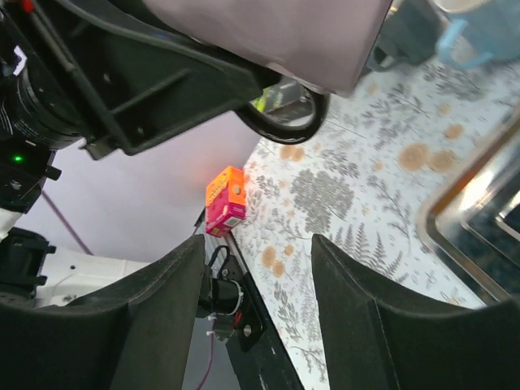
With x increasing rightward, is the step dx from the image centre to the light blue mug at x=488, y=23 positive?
yes

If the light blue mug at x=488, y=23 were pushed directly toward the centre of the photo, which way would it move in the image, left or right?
left

